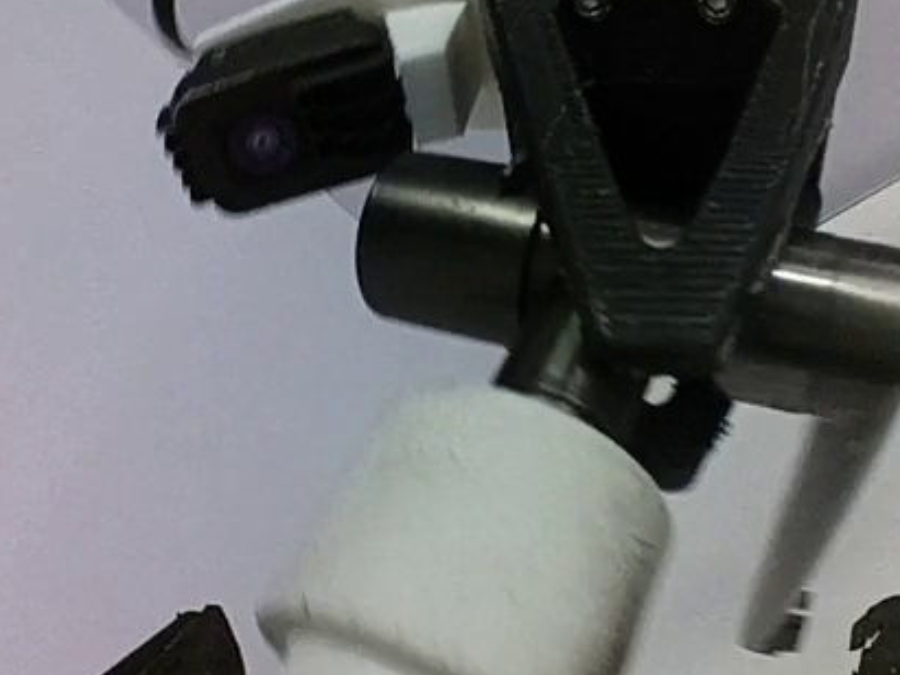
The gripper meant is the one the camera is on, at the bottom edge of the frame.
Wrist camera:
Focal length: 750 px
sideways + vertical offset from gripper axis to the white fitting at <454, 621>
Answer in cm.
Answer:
left 0.9; up 3.8
